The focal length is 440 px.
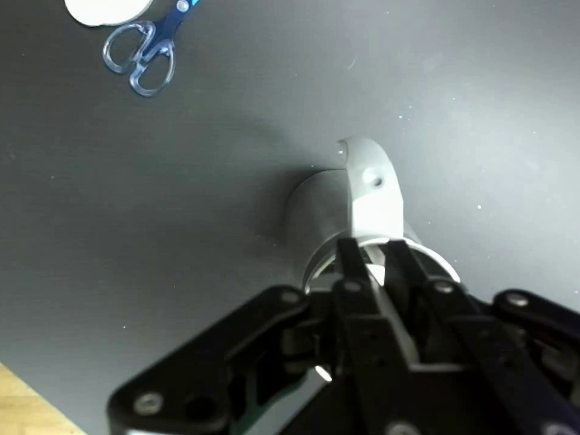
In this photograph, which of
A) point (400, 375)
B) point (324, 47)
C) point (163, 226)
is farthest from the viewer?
point (163, 226)

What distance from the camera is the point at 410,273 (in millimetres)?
141

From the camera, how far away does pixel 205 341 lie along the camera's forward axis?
0.102m

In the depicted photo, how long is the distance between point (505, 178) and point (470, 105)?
0.268 ft

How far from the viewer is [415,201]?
1.455ft

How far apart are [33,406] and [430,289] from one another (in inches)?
62.11

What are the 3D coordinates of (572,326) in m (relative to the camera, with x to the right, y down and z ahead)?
(0.070, 0.027, 0.108)

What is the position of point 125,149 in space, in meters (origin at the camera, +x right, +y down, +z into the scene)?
(-0.158, -0.065, 0.428)

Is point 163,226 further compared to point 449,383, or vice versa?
point 163,226

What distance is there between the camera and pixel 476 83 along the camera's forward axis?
1.370ft

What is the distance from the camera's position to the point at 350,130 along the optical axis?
426 millimetres

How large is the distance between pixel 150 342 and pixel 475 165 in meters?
0.383

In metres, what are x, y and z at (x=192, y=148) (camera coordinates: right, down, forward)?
(-0.094, -0.067, 0.428)

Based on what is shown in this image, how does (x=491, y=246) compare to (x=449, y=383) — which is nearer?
(x=449, y=383)

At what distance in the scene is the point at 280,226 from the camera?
17.61 inches

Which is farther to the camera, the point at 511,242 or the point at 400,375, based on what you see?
the point at 511,242

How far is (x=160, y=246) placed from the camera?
0.451 m

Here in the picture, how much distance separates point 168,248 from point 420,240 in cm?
25.7

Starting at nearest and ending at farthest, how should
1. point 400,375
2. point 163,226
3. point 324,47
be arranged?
point 400,375, point 324,47, point 163,226

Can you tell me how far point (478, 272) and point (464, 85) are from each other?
190 millimetres

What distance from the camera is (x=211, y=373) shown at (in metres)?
0.091

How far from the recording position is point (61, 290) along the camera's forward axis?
1.512 ft

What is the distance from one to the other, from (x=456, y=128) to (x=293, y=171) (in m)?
0.162
